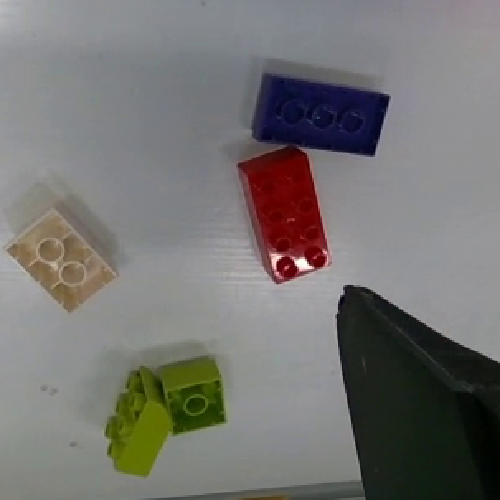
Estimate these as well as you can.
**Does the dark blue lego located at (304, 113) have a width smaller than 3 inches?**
yes

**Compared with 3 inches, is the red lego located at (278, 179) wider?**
no

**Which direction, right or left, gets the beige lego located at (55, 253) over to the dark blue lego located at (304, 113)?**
right

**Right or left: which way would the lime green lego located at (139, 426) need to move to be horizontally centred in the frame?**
right

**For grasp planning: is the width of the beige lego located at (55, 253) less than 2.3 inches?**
yes

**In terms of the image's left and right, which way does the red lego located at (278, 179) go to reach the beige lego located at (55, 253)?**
left

